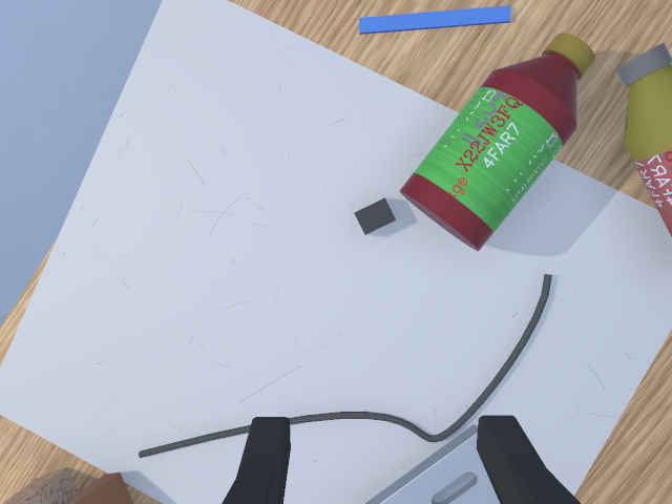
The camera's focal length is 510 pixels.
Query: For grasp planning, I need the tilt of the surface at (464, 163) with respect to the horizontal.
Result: 21°
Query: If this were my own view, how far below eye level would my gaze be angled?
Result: 84°
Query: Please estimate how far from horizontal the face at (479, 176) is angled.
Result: 0°
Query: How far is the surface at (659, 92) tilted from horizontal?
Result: 38°
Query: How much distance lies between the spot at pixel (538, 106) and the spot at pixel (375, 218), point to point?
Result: 12.9 centimetres
